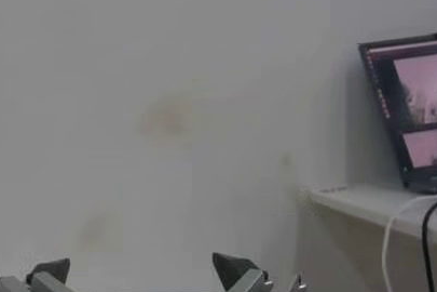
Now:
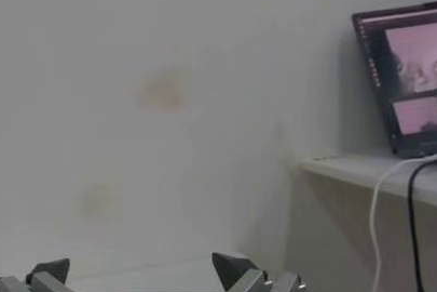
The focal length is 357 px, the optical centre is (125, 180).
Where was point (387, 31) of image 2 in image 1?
[395, 62]
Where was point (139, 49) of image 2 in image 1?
[143, 78]
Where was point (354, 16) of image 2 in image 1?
[361, 46]
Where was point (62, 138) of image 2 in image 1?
[63, 168]
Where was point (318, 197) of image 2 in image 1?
[327, 229]
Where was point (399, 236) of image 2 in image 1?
[413, 271]
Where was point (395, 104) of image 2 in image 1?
[405, 136]
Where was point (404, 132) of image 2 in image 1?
[415, 165]
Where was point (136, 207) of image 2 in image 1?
[138, 237]
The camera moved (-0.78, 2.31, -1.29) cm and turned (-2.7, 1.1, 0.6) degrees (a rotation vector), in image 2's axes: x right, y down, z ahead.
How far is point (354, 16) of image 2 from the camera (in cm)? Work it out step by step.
In image 1: (361, 46)
Lens distortion: small
Without the rotation = (361, 46) rotated by (2.7, -1.1, -0.6) degrees = (354, 26)
Disparity in y = 26 - 16 = 10 px
Pixels from centre = 26 - 180 = -154 px
Depth = (focal length * move down - pixels from centre * move ahead) / disparity = (357 * 2.31 - (-154) * (-1.29)) / 10 = (824.67 - 198.66) / 10 = 626.01 / 10 = 62.6 cm
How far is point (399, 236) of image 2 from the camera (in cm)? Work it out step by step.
In image 1: (413, 271)
Lens distortion: small
Without the rotation = (413, 271) rotated by (2.7, -1.1, -0.6) degrees = (400, 249)
Disparity in y = 249 - 236 = 13 px
Pixels from centre = 249 - 180 = 69 px
Depth = (focal length * move down - pixels from centre * move ahead) / disparity = (357 * 2.31 - 69 * (-1.29)) / 13 = (824.67 - (-89.01)) / 13 = 913.68 / 13 = 70.3 cm
